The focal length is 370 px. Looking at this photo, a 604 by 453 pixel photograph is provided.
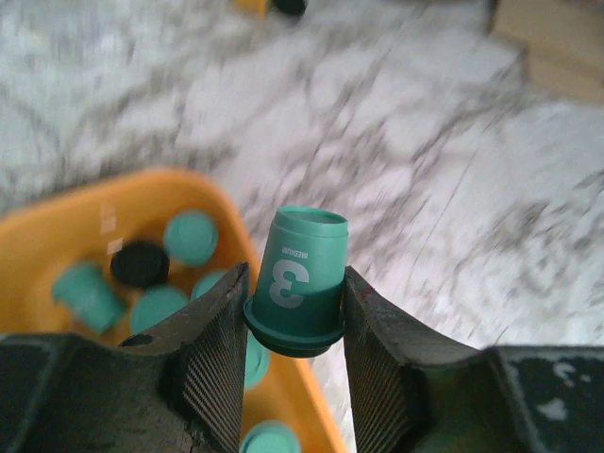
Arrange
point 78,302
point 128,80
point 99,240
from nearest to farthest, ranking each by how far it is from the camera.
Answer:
point 78,302, point 99,240, point 128,80

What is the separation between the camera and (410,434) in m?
0.061

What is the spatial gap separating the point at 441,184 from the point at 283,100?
172 millimetres

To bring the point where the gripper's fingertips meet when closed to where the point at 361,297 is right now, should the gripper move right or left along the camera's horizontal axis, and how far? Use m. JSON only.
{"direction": "right", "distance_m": 0.024}

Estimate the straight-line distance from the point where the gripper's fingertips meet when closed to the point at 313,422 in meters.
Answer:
0.120

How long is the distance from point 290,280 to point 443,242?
24.6 cm

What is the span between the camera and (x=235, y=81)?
35.8 cm

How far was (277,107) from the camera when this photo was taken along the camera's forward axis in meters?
0.355

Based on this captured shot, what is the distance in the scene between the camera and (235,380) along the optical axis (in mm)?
107

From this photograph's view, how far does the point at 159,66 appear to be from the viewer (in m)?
0.351

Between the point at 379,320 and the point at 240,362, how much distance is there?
0.050m

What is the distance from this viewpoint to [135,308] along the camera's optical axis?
0.226 meters

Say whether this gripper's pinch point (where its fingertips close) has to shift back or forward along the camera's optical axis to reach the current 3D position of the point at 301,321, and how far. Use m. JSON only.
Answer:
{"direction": "back", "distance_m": 0.031}

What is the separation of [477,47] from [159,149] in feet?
1.245

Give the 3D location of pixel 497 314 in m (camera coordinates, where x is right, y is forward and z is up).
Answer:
(0.167, 0.312, -0.074)

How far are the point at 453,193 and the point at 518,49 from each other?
23.8cm

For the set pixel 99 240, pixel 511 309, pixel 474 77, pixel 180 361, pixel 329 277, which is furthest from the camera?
pixel 474 77

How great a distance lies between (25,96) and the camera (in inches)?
12.45

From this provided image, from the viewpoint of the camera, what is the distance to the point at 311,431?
0.225 meters

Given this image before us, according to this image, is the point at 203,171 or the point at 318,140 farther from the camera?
the point at 318,140

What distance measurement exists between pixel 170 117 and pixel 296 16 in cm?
18.2

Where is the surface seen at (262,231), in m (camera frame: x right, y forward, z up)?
(-0.032, 0.306, -0.003)

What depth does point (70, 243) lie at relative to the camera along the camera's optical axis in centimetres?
25.1

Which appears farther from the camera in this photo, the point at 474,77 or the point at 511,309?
the point at 474,77

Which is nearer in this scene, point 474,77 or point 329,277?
point 329,277

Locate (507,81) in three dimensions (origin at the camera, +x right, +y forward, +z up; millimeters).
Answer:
(236, 420, 168)

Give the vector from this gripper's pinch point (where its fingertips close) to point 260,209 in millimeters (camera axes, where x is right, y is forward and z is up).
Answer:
(-29, 163, 33)
